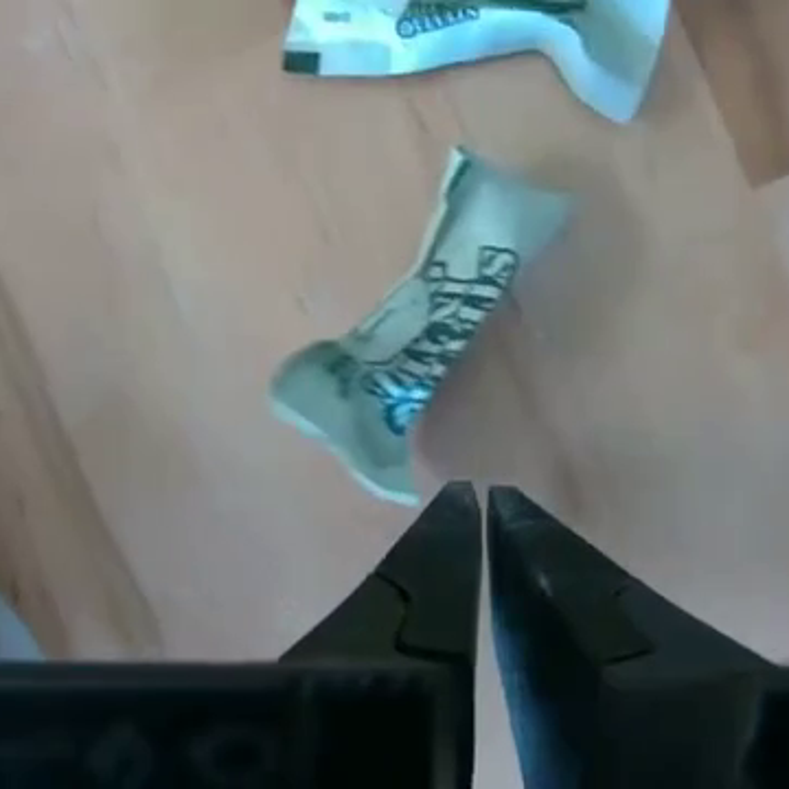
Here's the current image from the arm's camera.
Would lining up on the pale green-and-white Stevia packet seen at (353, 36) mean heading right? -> No.
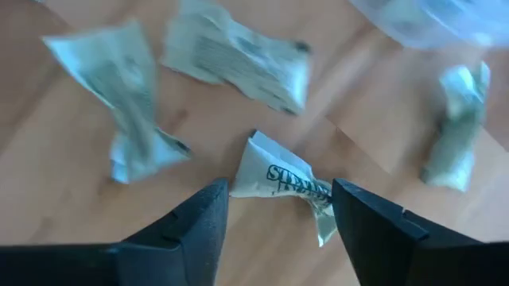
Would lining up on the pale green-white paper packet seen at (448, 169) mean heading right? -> Yes.
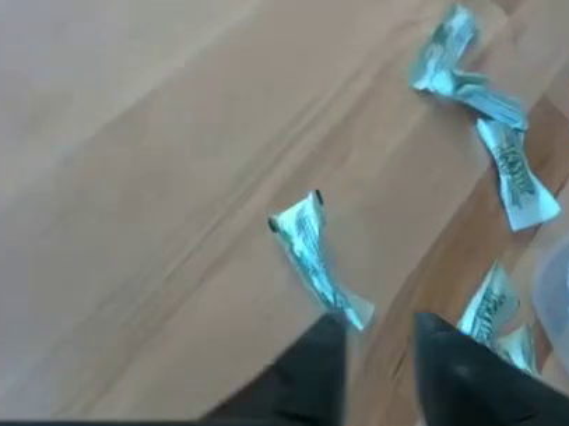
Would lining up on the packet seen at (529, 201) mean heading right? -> Yes.
